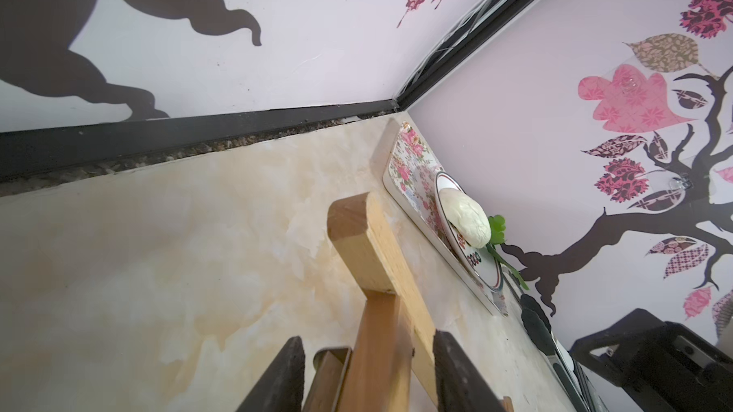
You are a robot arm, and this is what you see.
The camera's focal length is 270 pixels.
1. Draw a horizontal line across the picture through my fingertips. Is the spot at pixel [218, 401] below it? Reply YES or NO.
YES
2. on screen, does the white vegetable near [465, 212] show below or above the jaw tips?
above
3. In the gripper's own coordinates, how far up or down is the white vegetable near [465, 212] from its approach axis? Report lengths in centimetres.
12.3 cm down
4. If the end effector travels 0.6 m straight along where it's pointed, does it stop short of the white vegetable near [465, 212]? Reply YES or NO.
NO
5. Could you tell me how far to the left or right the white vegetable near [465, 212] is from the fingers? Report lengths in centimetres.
15.4 cm to the right
